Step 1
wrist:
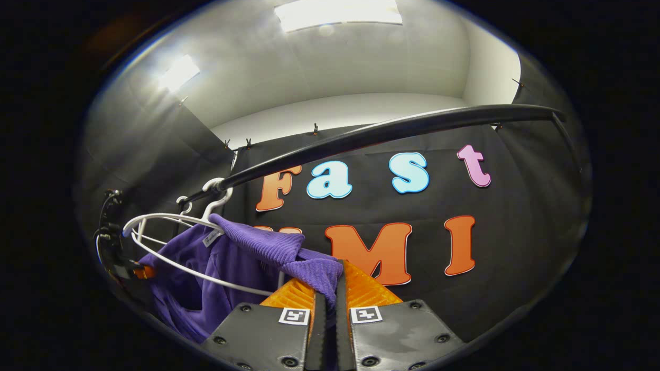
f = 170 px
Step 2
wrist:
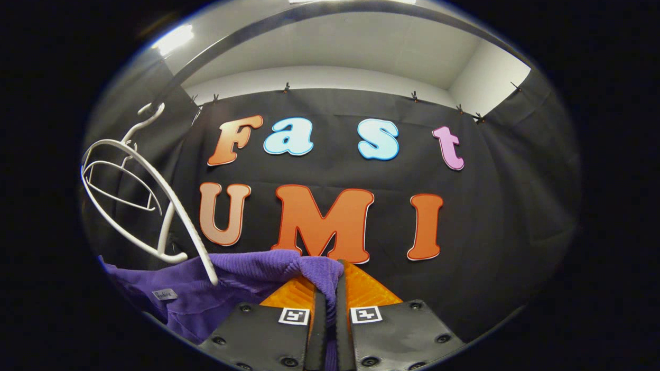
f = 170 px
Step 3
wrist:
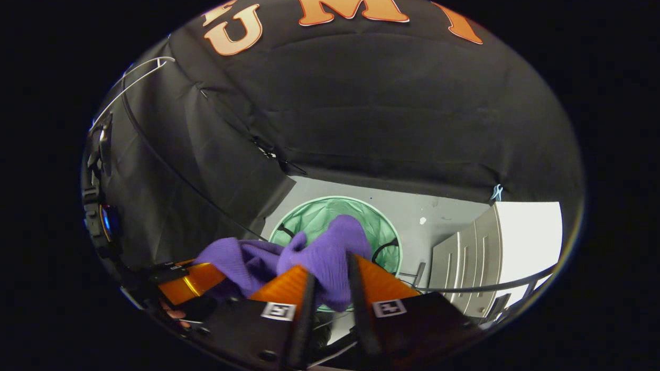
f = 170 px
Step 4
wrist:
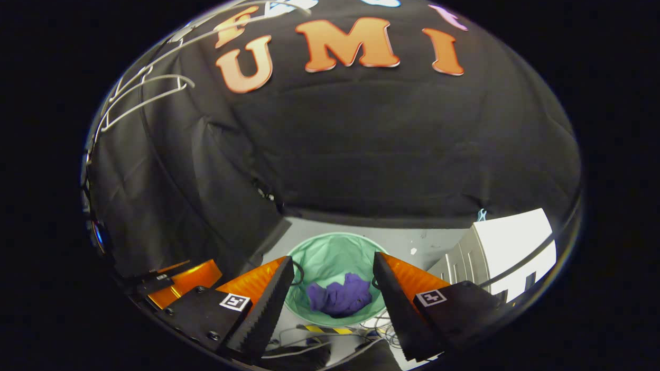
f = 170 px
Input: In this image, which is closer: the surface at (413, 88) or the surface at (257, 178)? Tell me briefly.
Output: The nearer one is the surface at (413, 88).
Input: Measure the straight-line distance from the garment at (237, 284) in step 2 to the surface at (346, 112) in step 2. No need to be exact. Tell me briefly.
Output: That's roughly 88 cm.
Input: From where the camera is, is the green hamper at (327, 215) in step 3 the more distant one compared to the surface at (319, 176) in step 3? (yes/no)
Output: No.
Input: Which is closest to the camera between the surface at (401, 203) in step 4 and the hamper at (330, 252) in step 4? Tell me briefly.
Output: It looks like the hamper at (330, 252) in step 4 is nearer.
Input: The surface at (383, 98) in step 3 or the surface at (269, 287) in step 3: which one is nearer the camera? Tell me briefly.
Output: That's the surface at (269, 287) in step 3.
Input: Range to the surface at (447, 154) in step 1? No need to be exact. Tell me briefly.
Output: Close to 75 cm.
